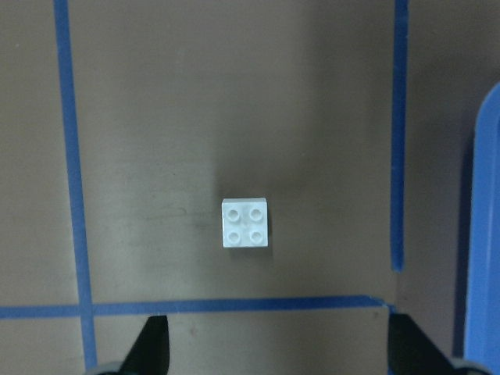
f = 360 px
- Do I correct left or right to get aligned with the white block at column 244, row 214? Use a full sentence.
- Measured against the claw, the white block at column 244, row 214 lies left.
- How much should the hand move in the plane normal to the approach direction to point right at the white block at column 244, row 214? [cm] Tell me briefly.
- Move the gripper 1.9 cm left and 2.9 cm up.
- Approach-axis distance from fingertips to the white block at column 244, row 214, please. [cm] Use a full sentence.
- Along the tool axis, the white block at column 244, row 214 sits beyond the tool tip by 9.8 cm.
